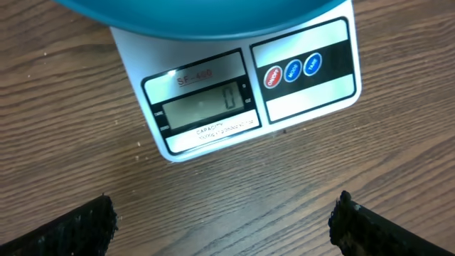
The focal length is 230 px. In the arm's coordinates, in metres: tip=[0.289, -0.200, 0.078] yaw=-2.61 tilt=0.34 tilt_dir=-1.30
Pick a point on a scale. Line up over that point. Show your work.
Scale: pixel (238, 92)
Going straight down, the gripper lands at: (216, 157)
Error right in the picture ≈ 0.013 m
Error up in the picture ≈ 0.050 m
Picture right, in the arm's axes = (cos(yaw), sin(yaw)) = (cos(-2.61), sin(-2.61)) = (-0.862, -0.507)
Picture up, in the arm's axes = (-sin(yaw), cos(yaw)) = (0.507, -0.862)
Move = error right × picture right + error up × picture up = 0.013 × (-0.862, -0.507) + 0.050 × (0.507, -0.862) = (0.014, -0.050) m
Goal = tip + move = (0.289, -0.200) + (0.014, -0.050) = (0.303, -0.250) m
Length of the move = √(0.014² + (-0.050)²) = 0.052 m
Already lined up (within 0.02 m)? 0.052 ≥ 0.02, so no
